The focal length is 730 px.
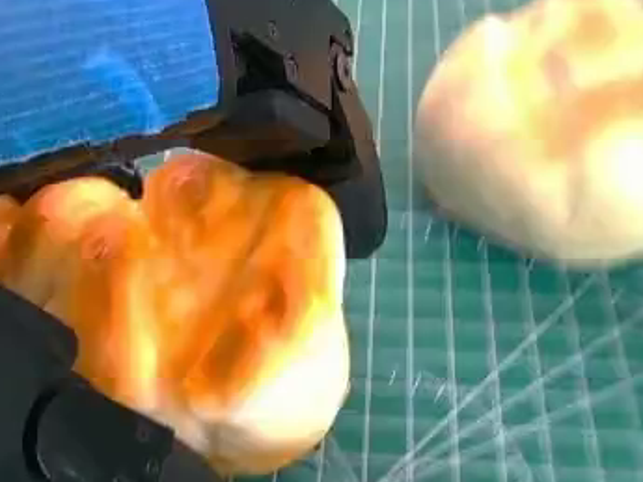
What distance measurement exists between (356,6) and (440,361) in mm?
174

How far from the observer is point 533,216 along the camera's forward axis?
0.185 metres

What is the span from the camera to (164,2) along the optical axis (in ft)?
0.236

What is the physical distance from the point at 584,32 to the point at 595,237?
5.0 centimetres

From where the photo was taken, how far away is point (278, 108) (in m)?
0.111

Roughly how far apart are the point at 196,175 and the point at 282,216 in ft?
0.053

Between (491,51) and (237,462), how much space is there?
126 mm

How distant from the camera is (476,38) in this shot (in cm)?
20.1

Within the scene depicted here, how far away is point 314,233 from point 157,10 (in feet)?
0.199

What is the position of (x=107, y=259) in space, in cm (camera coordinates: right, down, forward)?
(-3.6, 0.3, 11.9)

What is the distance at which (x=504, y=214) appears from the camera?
191mm

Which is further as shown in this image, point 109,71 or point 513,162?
point 513,162

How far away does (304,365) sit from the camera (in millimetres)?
118

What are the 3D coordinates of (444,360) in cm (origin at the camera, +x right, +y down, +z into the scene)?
(2.9, 2.9, 17.7)

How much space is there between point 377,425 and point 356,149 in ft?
0.219

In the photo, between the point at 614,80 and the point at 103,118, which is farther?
the point at 614,80

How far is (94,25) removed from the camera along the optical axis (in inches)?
2.58

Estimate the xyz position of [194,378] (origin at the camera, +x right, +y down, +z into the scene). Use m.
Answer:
(-0.021, 0.023, 0.117)

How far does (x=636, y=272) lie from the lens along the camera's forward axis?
0.197 meters

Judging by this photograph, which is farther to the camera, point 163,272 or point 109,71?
point 163,272

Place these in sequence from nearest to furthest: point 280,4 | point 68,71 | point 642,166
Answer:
point 68,71, point 280,4, point 642,166

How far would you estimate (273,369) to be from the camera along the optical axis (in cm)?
11.6

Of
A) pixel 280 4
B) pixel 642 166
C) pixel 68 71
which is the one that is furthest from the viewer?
pixel 642 166
